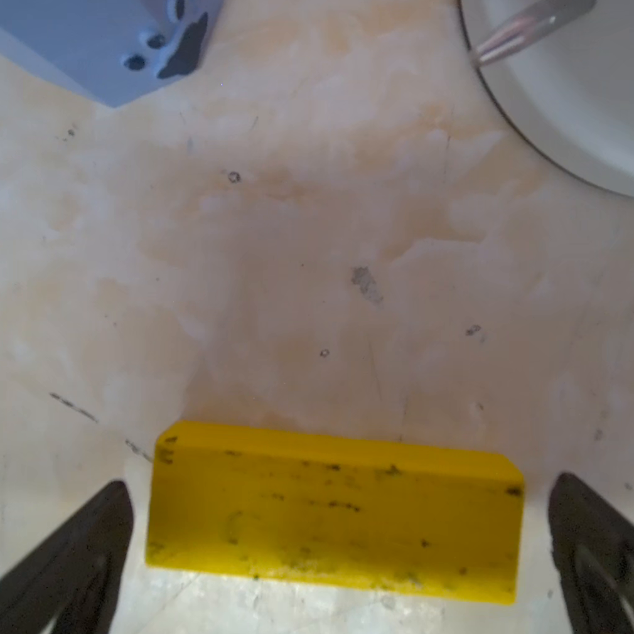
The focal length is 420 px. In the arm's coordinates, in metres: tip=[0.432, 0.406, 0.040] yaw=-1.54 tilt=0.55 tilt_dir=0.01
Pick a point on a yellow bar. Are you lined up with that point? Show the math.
Yellow bar: pixel (333, 519)
Going straight down, the gripper lands at: (333, 497)
Offset right in the image: about 0.000 m
Offset up in the image: about -0.005 m
Image right, in the arm's axes = (cos(yaw), sin(yaw)) = (cos(-1.54), sin(-1.54)) = (0.031, -1.000)
Image up, in the arm's axes = (-sin(yaw), cos(yaw)) = (1.000, 0.031)
Move = offset right * image right + offset up * image up = 0.000 * (0.031, -1.000) + (-0.005) * (1.000, 0.031) = (-0.005, 0.000) m
New position = tip + move = (0.432, 0.406) + (-0.005, 0.000) = (0.427, 0.406) m
Distance to move = sqrt((-0.005)^2 + 0.000^2) = 0.005 m
Lined up (within 0.02 m)? 0.005 < 0.02, so yes
